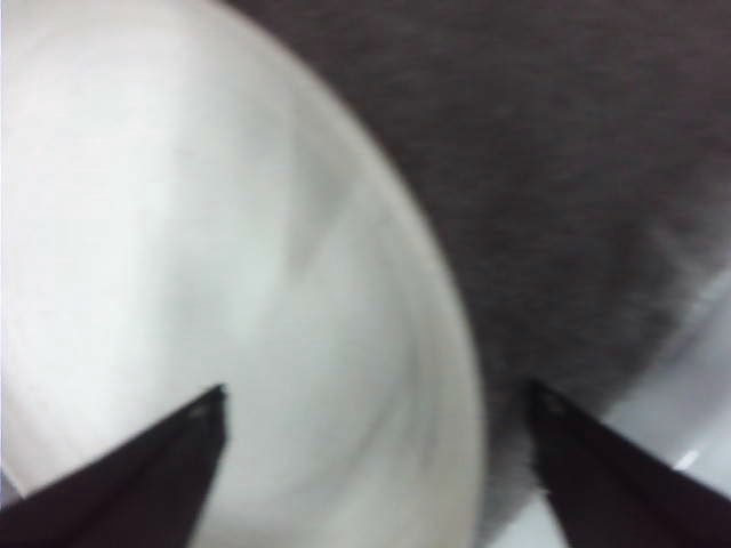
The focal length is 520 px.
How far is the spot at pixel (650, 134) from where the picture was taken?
9.6 centimeters
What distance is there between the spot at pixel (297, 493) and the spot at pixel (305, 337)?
5.5 centimeters
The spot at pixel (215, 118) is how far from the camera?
12.9 centimeters
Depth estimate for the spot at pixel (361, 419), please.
13.9 centimeters
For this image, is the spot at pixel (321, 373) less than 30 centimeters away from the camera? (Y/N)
Y
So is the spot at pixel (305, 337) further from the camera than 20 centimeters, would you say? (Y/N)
N
